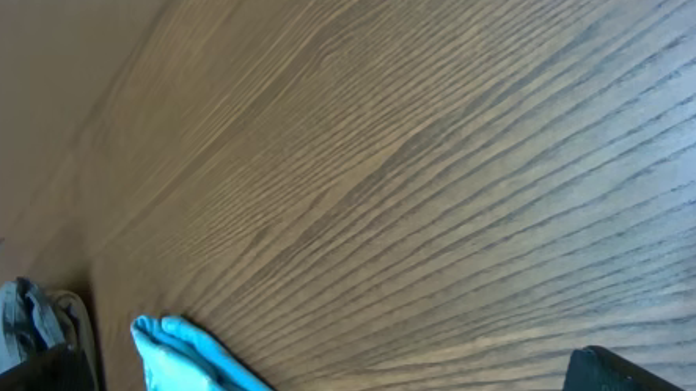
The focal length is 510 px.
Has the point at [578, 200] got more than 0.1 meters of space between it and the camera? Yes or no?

yes

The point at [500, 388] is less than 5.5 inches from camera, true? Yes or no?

no

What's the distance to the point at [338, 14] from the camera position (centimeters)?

I'd estimate 34.0 centimeters.

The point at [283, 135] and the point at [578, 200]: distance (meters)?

roughly 0.214 meters

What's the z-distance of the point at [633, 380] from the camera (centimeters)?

7.8 centimeters.

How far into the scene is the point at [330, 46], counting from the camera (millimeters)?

347 millimeters, roughly.

